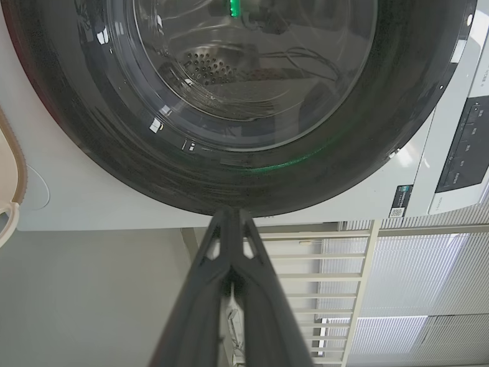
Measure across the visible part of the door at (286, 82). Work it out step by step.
Physical span ≈ 46.7 cm
Edge pixels: (31, 82), (448, 82)
Span in pixels = 448 − 31 = 417 px
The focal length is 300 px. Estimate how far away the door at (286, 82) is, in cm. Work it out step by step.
Distance = focal length × physical span ÷ span in pixels = 300 × 46.7 ÷ 417 = 33.6 cm
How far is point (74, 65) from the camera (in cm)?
33.1
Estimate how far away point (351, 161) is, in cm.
38.7
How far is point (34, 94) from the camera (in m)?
0.392
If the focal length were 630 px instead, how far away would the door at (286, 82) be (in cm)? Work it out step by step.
Distance = focal length × physical span ÷ span in pixels = 630 × 46.7 ÷ 417 = 70.6 cm
